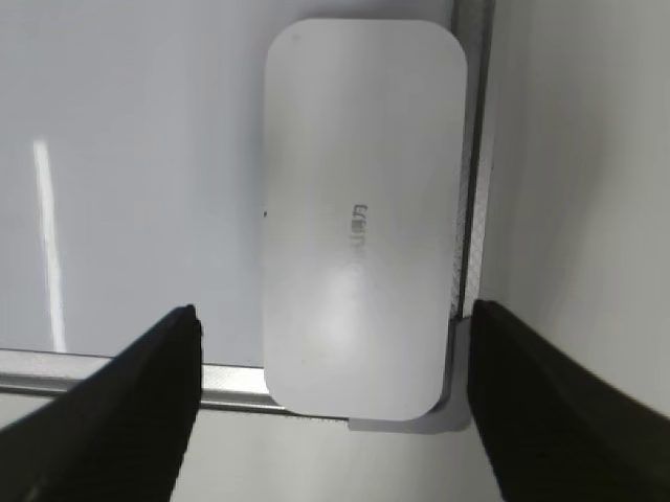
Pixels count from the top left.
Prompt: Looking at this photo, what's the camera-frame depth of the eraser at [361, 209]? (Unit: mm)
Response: Around 172mm.

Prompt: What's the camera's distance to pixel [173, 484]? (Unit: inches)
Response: The camera is 4.1in from pixel [173, 484].

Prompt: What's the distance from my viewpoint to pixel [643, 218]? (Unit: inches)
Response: It's 7.6in away.

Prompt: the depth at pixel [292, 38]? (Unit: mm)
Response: Pixel [292, 38] sits about 165mm away.

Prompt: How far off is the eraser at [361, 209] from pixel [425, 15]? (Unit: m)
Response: Around 0.073m.

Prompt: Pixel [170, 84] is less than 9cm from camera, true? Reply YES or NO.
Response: NO

